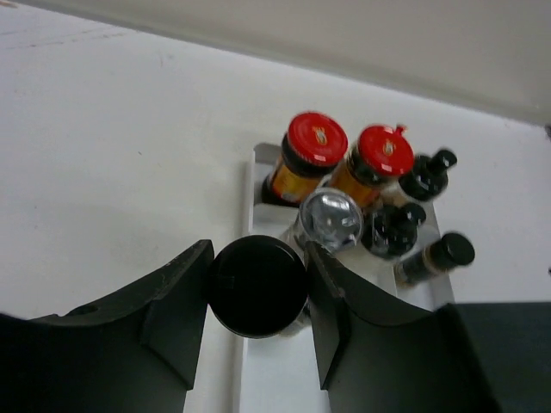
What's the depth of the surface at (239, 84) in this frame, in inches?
About 21.4 in from the camera.
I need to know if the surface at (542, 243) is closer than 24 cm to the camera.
No.
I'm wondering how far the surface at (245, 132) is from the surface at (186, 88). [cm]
About 11.7 cm.
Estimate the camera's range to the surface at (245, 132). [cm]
It's roughly 50.1 cm from the lens.
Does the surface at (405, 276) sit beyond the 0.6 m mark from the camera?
No.
